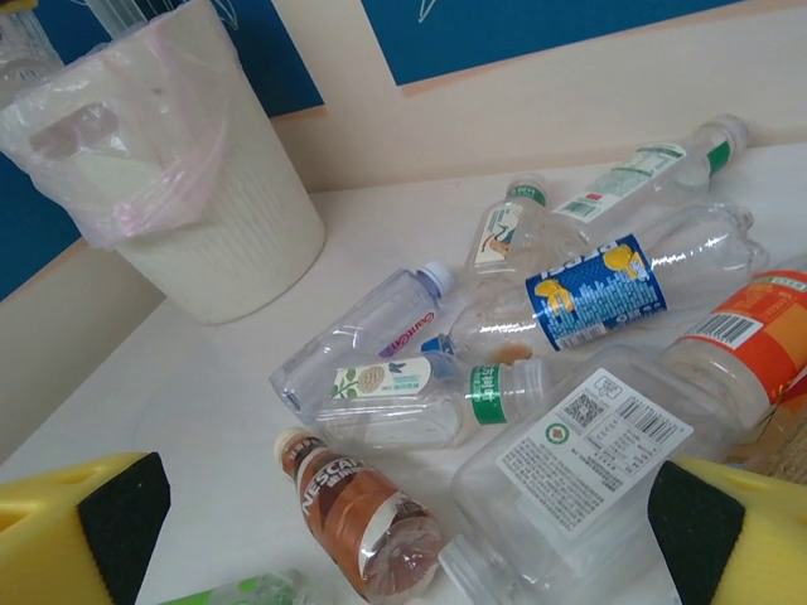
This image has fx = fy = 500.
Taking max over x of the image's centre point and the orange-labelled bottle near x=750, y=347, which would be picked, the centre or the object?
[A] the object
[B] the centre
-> A
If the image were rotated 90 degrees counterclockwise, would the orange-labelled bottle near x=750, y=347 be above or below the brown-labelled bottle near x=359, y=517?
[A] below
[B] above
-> B
